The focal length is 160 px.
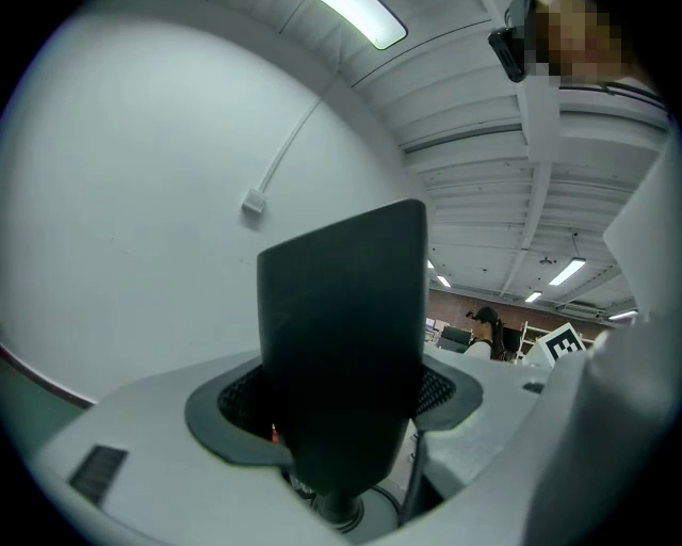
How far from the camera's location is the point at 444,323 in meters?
5.659

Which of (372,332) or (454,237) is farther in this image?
(454,237)

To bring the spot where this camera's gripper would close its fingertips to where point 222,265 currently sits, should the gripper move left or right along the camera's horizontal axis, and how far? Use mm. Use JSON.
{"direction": "left", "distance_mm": 520}

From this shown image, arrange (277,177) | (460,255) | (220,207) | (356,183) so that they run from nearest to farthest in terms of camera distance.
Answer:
(220,207) → (277,177) → (356,183) → (460,255)

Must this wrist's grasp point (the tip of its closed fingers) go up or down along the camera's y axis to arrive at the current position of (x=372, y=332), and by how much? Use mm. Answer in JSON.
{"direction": "up", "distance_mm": 27}

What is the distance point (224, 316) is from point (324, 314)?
784mm

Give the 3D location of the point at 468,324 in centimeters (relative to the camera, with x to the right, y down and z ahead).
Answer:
(497.1, 208.7, 516.8)

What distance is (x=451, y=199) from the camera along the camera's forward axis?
1.878 m

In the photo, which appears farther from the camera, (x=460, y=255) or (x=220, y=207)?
(x=460, y=255)

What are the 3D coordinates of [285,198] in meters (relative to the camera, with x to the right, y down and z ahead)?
(-0.281, -0.365, 0.744)

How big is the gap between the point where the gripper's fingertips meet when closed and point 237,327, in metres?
0.783

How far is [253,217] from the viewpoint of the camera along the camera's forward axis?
65.9cm

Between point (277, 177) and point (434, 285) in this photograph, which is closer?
point (277, 177)

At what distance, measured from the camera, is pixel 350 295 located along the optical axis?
6.9 centimetres

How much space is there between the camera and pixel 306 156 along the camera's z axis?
77.3 cm

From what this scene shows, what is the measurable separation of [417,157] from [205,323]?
6.920ft

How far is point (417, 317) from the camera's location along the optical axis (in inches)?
2.56

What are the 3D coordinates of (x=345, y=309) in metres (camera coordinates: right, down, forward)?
(0.002, 0.017, 0.069)

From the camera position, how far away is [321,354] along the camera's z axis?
73 mm

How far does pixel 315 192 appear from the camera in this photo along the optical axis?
0.851 m

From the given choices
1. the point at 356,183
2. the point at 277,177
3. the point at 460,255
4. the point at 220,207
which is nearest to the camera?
the point at 220,207

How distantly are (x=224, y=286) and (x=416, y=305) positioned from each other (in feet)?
2.551

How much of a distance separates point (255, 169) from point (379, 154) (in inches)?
41.29

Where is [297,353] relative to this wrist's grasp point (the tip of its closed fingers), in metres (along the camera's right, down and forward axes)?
(-0.030, -0.012, -0.035)

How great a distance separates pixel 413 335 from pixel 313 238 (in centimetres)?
6.3

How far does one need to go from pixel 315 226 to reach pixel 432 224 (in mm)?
1946

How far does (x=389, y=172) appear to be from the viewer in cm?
127.8
